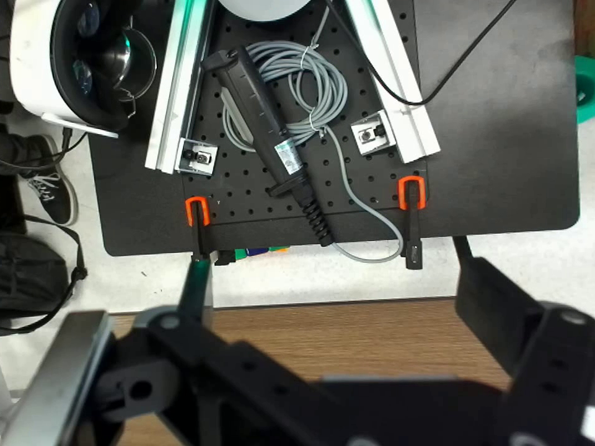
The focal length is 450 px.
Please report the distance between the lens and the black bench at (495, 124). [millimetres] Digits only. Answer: 541
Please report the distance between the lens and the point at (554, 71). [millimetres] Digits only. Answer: 524
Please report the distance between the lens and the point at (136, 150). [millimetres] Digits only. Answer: 622
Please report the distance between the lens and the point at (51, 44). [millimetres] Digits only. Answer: 465
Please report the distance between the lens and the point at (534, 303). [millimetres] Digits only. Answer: 135
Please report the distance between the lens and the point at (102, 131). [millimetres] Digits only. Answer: 537
